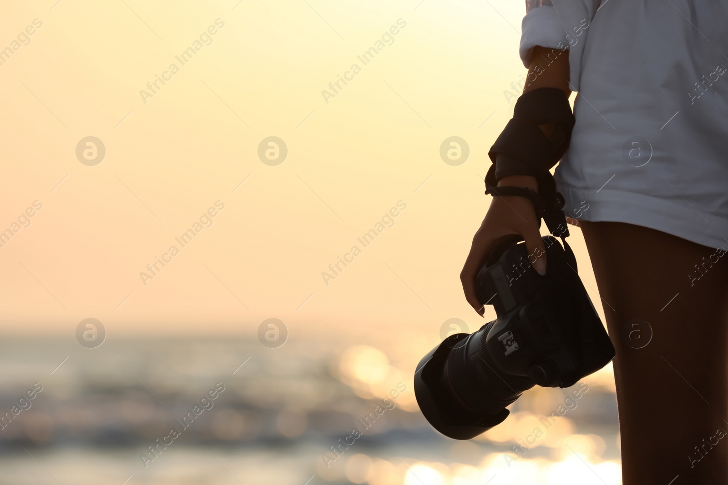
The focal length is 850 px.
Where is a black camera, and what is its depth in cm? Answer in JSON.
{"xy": [513, 342], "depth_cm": 81.5}
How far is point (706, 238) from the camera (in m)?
0.763
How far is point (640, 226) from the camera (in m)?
0.763
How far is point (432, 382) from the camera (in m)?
0.919
